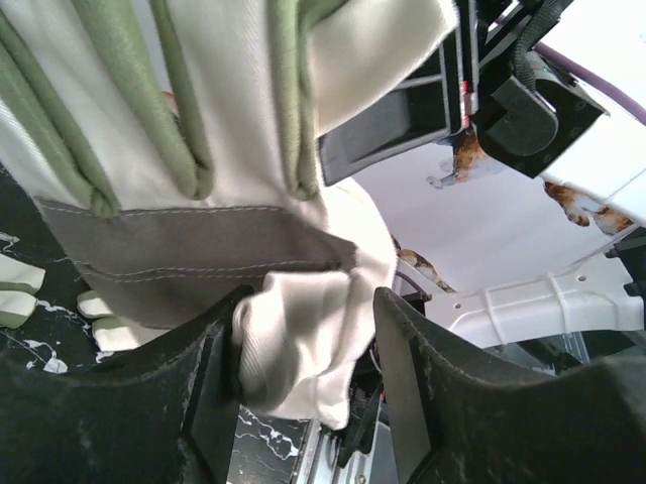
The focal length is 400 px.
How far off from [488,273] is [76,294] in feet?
2.214

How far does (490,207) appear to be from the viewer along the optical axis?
673mm

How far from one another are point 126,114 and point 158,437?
7.6cm

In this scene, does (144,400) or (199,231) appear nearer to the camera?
(144,400)

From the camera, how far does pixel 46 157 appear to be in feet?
0.340

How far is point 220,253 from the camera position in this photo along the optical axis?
0.430ft

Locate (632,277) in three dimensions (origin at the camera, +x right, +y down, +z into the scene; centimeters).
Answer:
(29.3, 3.0, 36.1)

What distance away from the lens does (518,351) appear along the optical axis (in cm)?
80.8

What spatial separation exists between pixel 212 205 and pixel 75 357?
334 mm

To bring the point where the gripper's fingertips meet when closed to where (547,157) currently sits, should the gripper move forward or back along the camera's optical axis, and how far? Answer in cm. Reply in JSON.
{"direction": "forward", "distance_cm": 11.2}

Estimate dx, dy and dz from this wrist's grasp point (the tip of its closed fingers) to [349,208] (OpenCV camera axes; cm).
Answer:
(1.2, -3.1, -2.0)

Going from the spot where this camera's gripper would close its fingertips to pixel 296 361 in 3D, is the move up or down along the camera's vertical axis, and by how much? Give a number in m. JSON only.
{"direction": "down", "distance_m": 0.020}

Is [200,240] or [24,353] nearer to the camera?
[200,240]

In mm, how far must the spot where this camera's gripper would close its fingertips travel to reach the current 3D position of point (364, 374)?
395

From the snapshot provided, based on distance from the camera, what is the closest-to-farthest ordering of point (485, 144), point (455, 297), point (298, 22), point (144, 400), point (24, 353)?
1. point (144, 400)
2. point (298, 22)
3. point (485, 144)
4. point (24, 353)
5. point (455, 297)

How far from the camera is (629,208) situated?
0.294 m

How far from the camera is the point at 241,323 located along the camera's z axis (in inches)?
4.62

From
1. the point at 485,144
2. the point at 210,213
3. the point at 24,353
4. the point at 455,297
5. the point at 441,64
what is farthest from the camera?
the point at 455,297

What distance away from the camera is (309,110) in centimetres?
10.4

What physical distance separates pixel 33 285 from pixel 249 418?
0.252 m

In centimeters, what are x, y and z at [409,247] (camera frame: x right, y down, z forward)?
(18.3, 0.4, 77.1)

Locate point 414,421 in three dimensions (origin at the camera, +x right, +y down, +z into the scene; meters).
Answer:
(0.021, 0.037, 0.083)

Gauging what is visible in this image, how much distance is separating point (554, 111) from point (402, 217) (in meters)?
0.497

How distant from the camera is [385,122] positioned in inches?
5.93

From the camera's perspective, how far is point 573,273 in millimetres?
385

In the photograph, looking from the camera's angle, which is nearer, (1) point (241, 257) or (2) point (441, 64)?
(1) point (241, 257)

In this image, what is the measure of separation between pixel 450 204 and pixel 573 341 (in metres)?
0.526
